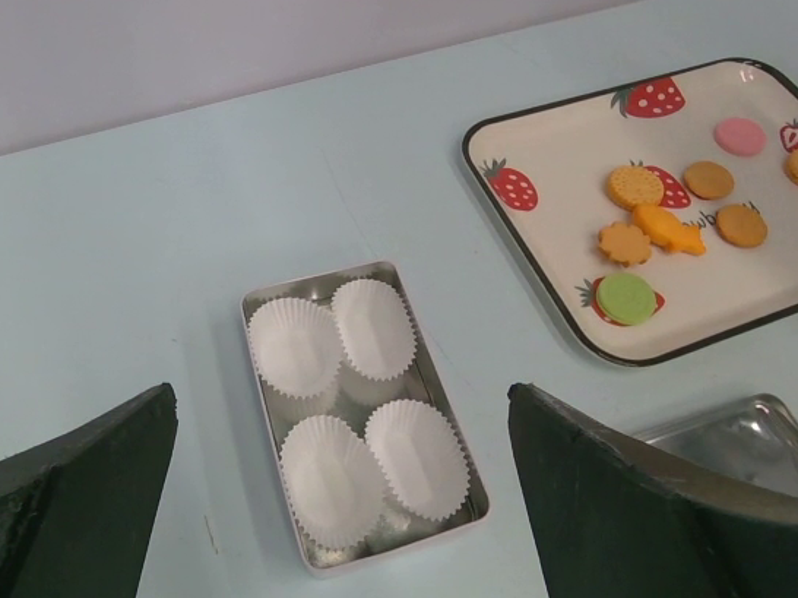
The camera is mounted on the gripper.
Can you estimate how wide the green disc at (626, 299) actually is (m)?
0.044 metres
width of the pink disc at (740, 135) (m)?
0.045 metres
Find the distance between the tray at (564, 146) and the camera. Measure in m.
0.529 metres
